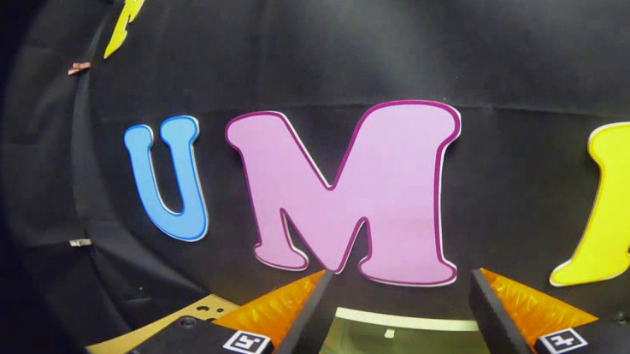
camera range to the spot at (391, 214) = 0.319 metres
camera-to-spot at (349, 262) distance = 0.377 metres
farther target (the spot at (194, 190), the spot at (324, 99)) = the spot at (194, 190)
camera depth of the spot at (527, 334) = 0.059 metres
the spot at (250, 89) distance from lens = 0.380 metres
depth reading for the spot at (198, 268) = 0.596 metres
